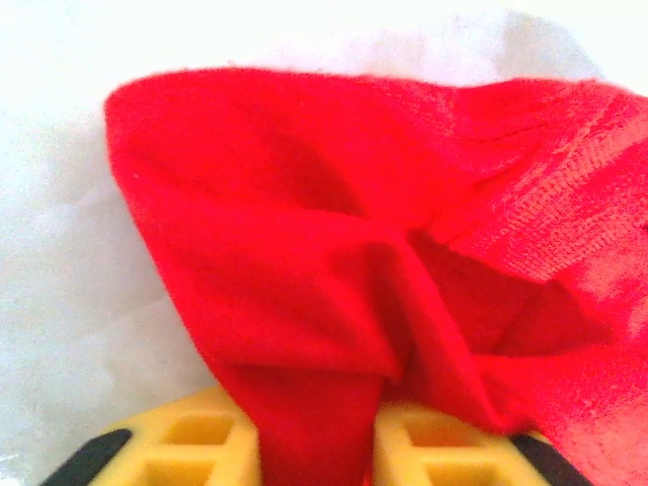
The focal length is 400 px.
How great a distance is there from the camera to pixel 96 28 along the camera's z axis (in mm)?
70

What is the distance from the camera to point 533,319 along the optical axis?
7.6 cm

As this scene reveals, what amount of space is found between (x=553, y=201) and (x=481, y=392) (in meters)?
0.037

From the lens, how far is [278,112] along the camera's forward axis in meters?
0.069

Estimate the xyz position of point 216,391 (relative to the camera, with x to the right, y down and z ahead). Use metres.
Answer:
(-0.020, 0.029, 0.079)

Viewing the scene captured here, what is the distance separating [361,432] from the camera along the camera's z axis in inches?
2.79

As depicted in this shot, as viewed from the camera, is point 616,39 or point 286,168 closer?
point 286,168

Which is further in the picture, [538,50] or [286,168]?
[538,50]

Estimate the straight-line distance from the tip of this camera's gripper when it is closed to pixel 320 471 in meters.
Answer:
0.024

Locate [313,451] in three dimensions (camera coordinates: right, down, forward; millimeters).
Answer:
(-1, 36, 70)

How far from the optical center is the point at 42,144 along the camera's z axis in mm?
69

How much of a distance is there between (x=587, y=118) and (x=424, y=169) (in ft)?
0.110

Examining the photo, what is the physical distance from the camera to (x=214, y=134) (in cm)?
6.9

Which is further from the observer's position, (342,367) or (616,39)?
(616,39)

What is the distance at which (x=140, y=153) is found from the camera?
2.64 inches

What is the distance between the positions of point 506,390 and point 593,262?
30 mm

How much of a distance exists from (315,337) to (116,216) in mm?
44

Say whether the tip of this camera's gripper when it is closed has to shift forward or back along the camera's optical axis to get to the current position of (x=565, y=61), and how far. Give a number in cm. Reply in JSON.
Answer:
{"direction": "forward", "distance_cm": 2.3}

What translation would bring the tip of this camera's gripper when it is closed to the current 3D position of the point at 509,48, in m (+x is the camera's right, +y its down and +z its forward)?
(0.052, -0.089, 0.014)

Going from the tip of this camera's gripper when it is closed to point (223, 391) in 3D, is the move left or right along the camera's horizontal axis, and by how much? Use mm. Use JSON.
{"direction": "left", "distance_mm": 19}

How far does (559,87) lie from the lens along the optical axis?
0.260 feet

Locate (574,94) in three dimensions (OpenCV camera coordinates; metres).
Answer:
(0.050, -0.030, 0.077)

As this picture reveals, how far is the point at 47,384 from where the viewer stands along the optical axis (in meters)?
0.074

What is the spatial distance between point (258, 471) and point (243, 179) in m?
0.049

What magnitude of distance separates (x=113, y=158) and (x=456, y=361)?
0.067m
